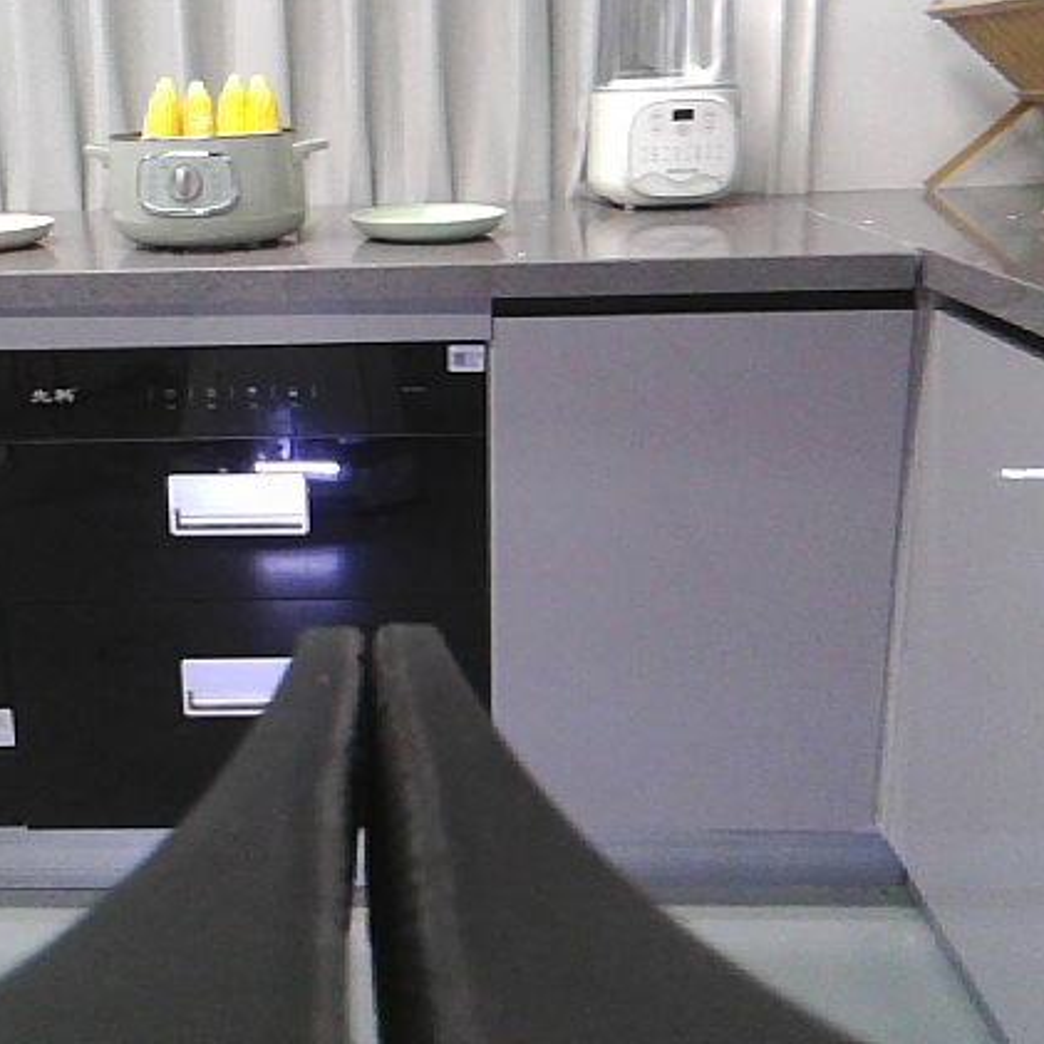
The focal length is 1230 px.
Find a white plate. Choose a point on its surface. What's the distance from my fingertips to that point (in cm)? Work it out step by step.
Where the fingertips would meet: at (371, 717), depth ≈ 12.0 cm
White plate: at (447, 219), depth ≈ 156.2 cm
Forward = object depth - fingertip depth = 156.2 - 12.0 = 144.2 cm
Right of the fingertips ≈ 9.7 cm
Down from the fingertips ≈ -27.1 cm
Distance = √(forward² + right² + down²) = √(144.2² + 9.7² + (-27.1)²) = 147.0 cm
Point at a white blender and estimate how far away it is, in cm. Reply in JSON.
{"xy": [665, 102], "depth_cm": 167.9}
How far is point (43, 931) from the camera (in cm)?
153.5
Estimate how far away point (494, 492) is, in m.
1.407
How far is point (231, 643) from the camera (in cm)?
148.1
